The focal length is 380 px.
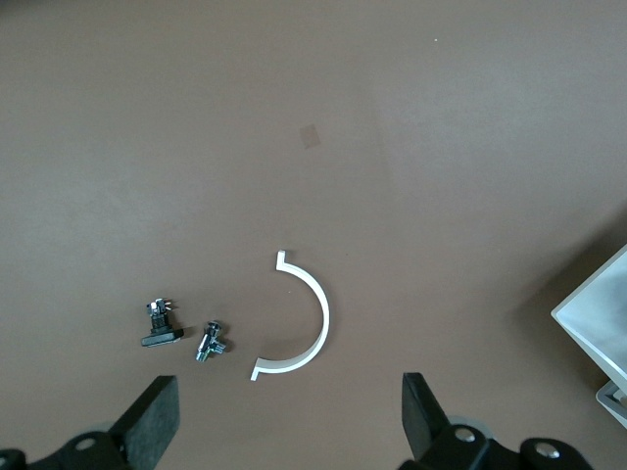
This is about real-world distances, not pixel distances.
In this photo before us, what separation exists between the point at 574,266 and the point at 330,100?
1.379 ft

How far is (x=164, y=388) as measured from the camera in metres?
0.137

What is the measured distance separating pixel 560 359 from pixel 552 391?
5.0cm

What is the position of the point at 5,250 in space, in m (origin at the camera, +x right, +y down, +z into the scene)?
(-0.464, 0.016, 0.561)

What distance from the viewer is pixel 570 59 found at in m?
0.510

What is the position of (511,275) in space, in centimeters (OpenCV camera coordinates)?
(28.1, 5.2, 54.3)

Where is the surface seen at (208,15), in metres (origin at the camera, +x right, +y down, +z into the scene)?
(-0.149, -0.309, 0.519)

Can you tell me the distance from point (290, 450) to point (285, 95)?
0.529 meters

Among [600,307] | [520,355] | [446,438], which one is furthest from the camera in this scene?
[520,355]

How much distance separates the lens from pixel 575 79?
51.3cm

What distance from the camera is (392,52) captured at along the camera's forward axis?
51.7cm

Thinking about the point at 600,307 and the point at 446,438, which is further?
the point at 600,307

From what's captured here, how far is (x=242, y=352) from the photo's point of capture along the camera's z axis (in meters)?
0.567

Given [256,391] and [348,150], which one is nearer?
[348,150]

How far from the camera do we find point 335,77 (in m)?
0.523

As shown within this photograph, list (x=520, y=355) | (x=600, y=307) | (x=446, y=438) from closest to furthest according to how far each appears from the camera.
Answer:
(x=446, y=438) → (x=600, y=307) → (x=520, y=355)

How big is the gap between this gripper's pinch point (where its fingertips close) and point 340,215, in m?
0.393

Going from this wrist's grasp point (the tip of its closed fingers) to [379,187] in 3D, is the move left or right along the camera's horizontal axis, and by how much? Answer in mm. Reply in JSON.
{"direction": "right", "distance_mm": 99}

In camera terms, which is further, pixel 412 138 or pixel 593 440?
pixel 593 440

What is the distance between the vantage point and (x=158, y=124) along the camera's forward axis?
53.6cm

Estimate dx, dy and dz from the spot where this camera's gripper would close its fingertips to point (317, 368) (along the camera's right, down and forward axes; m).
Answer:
(0.012, 0.131, 0.402)

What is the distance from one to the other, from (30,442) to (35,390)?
0.280 ft

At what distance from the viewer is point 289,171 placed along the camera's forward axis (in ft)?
1.766

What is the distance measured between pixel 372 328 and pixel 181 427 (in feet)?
1.092

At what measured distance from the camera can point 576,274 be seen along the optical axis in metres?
0.540

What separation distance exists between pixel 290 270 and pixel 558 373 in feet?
1.392

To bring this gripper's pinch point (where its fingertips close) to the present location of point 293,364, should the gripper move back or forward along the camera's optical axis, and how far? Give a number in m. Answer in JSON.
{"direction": "forward", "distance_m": 0.386}
